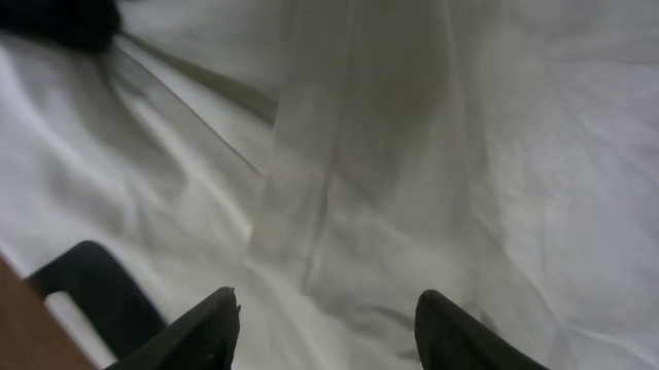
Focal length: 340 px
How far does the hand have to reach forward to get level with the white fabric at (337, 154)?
5.9 cm.
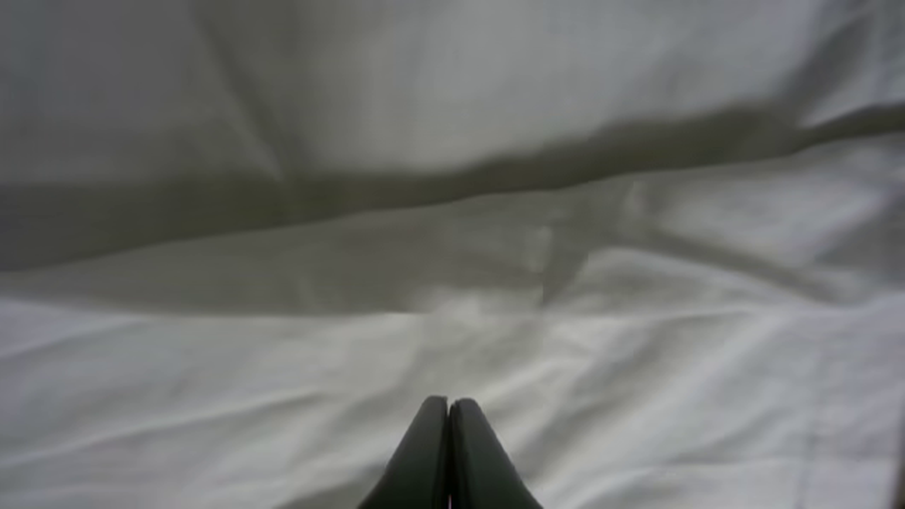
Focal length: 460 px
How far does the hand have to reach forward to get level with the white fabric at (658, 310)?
3.7 cm.
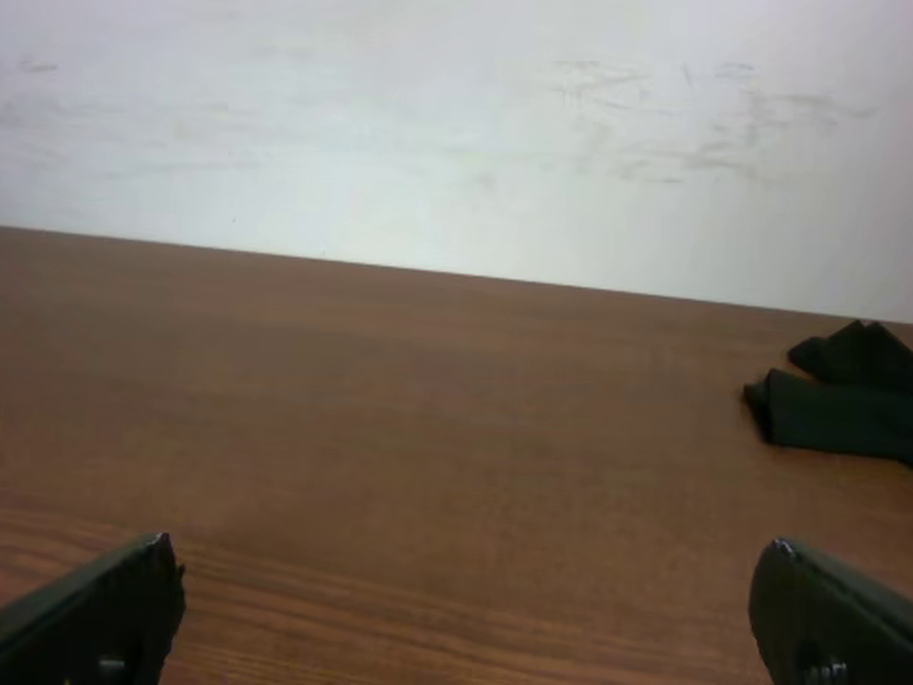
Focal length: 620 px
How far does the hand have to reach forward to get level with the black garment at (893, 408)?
29.9 cm.
